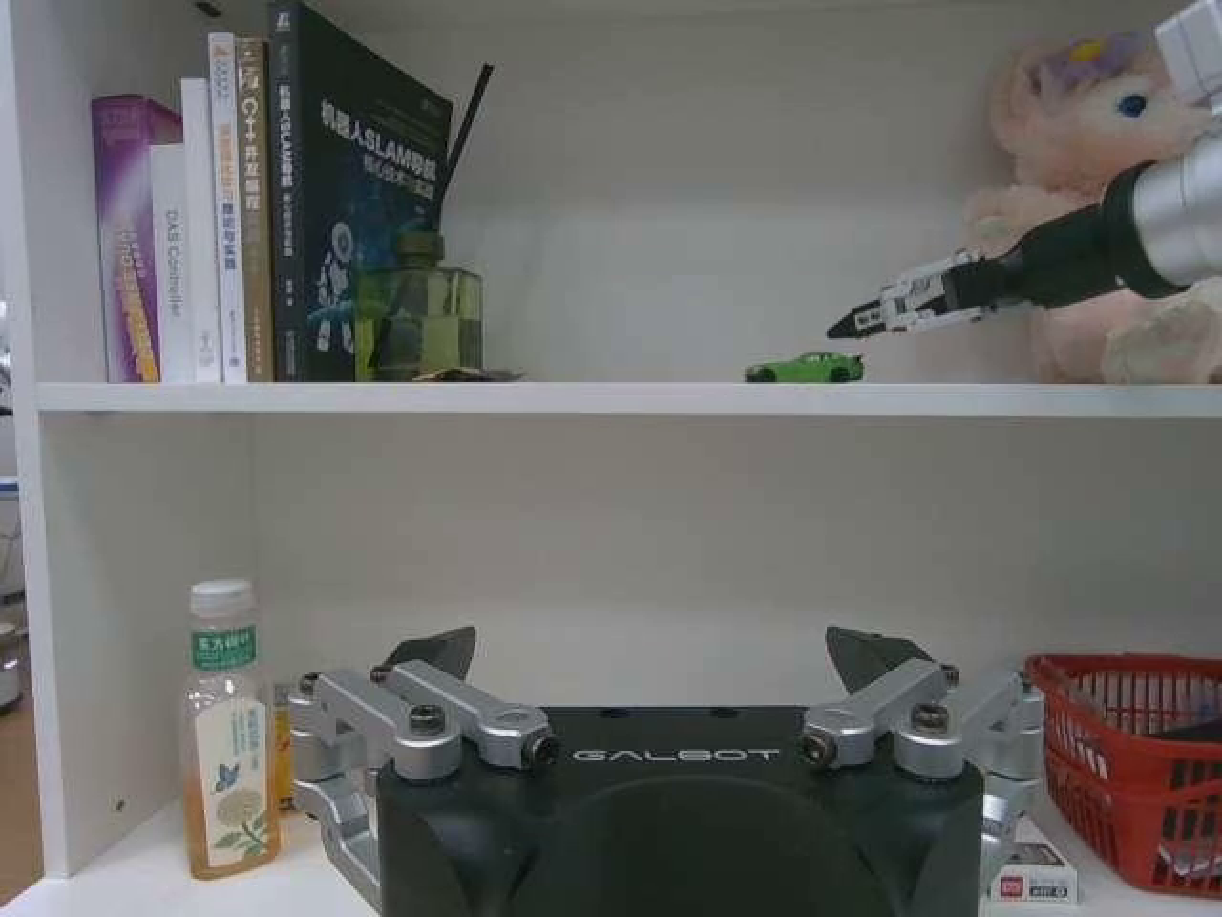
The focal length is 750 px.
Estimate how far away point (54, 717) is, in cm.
51.3
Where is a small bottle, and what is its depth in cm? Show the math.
Pixel: (231, 810)
Endpoints: (216, 582), (235, 872)
Size in pixels = √((235 − 216)² + (872 − 582)²) = 291 px
Physical size ≈ 20.7 cm
Depth = focal length × physical size ÷ size in pixels = 750 × 20.7 ÷ 291 = 53.4 cm
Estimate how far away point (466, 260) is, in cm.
69.2
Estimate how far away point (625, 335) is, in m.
0.681
